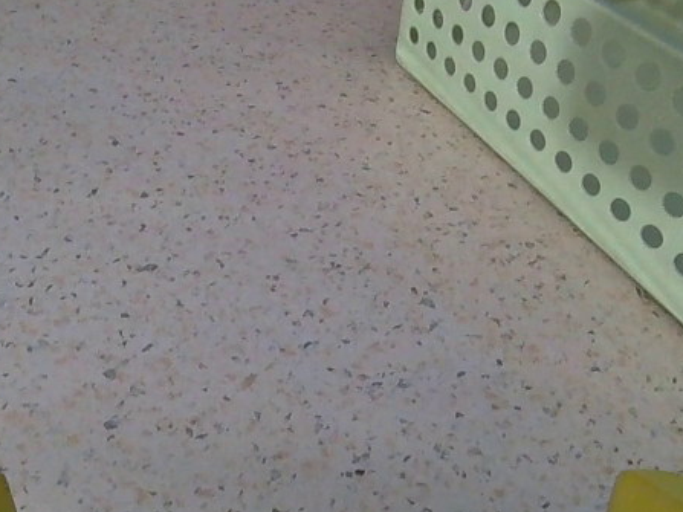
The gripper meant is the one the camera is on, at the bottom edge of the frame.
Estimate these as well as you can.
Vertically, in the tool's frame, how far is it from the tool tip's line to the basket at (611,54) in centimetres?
Up 5.3 centimetres

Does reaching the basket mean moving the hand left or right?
Right

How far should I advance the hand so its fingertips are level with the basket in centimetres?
14.3 centimetres

